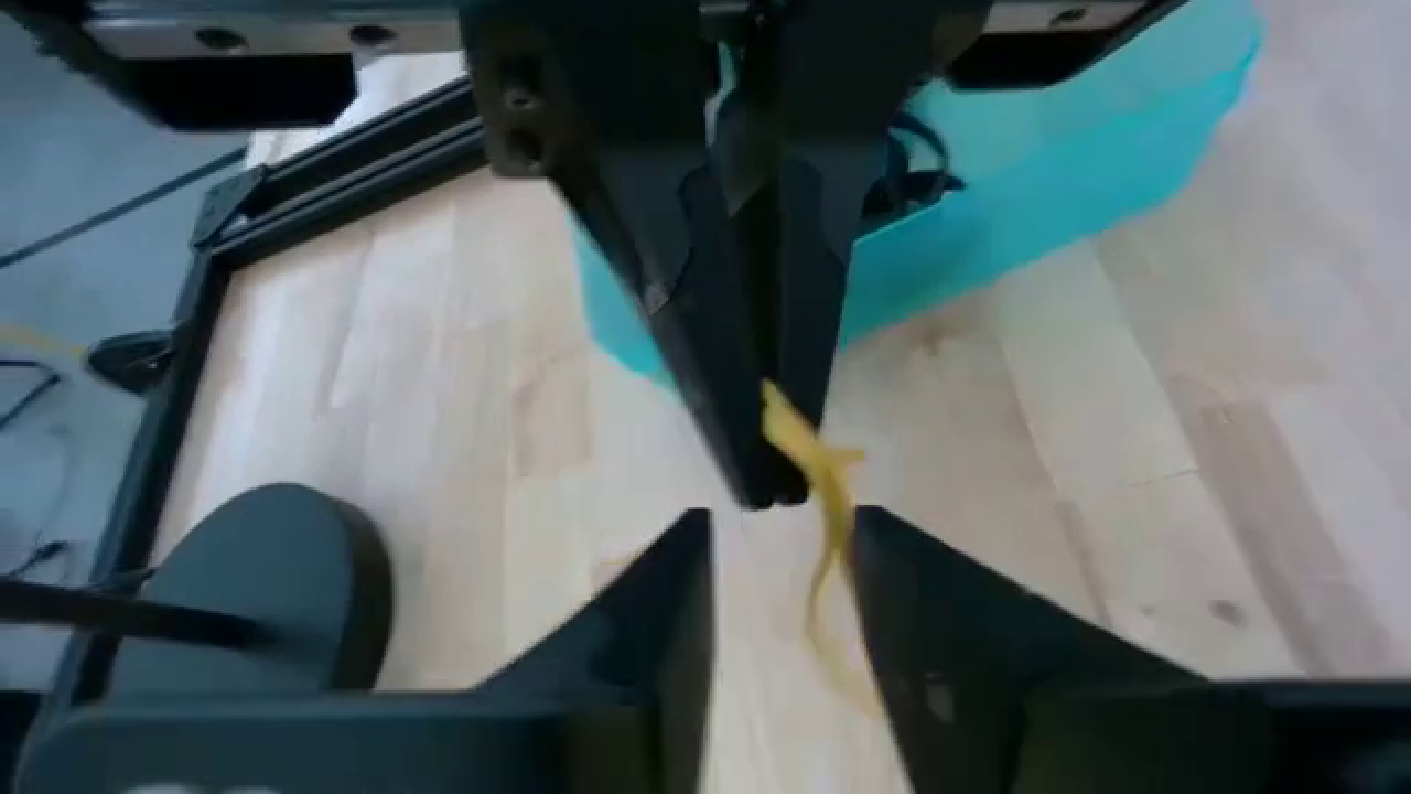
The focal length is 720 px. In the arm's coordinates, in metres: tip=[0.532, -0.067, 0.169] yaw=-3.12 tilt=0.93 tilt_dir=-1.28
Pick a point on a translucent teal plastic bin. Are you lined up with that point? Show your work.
Translucent teal plastic bin: at (1074, 153)
Spot straight below the gripper: (777, 530)
Gap right in the picture ≈ 0.087 m
Gap up in the picture ≈ 0.159 m
Picture right, in the arm's axes = (cos(yaw), sin(yaw)) = (cos(-3.12), sin(-3.12)) = (-1.000, -0.022)
Picture up, in the arm's axes = (-sin(yaw), cos(yaw)) = (0.022, -1.000)
Move = gap right × picture right + gap up × picture up = 0.087 × (-1.000, -0.022) + 0.159 × (0.022, -1.000) = (-0.084, -0.161) m
Target = tip + move = (0.532, -0.067) + (-0.084, -0.161) = (0.448, -0.228) m
Length of the move = √((-0.084)² + (-0.161)²) = 0.182 m
Lined up (within 0.02 m)? 0.182 ≥ 0.02, so no
